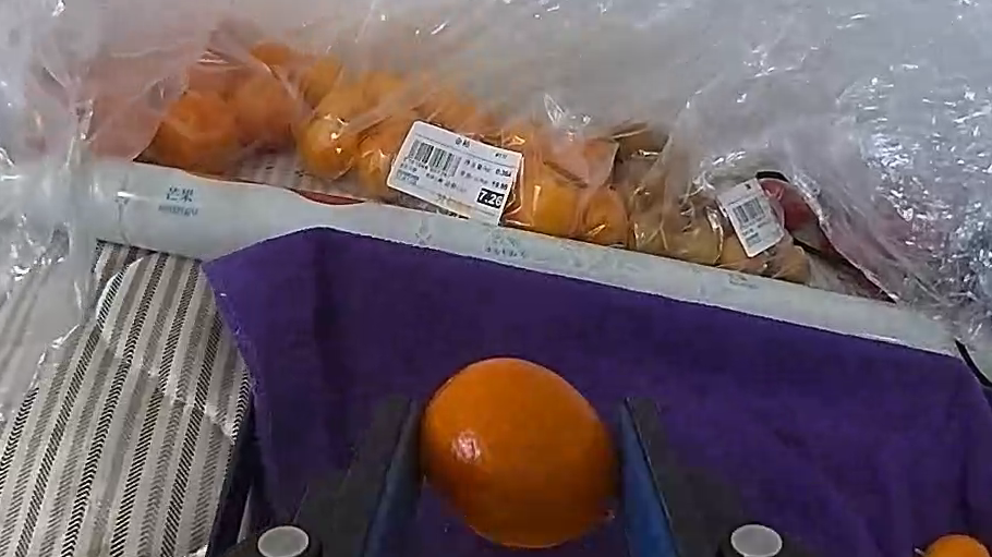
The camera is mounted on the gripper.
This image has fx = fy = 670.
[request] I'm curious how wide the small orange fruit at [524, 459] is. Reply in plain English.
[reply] Width-wise, the small orange fruit at [524, 459] comes in at 4 centimetres.
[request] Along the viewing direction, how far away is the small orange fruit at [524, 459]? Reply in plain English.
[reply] Relative to the camera, the small orange fruit at [524, 459] sits at a depth of 11 centimetres.
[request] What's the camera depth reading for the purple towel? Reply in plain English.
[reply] Relative to the camera, the purple towel sits at a depth of 26 centimetres.
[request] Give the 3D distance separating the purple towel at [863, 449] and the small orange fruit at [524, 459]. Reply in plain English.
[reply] Taking depth into account, the purple towel at [863, 449] and the small orange fruit at [524, 459] are 23 centimetres apart.
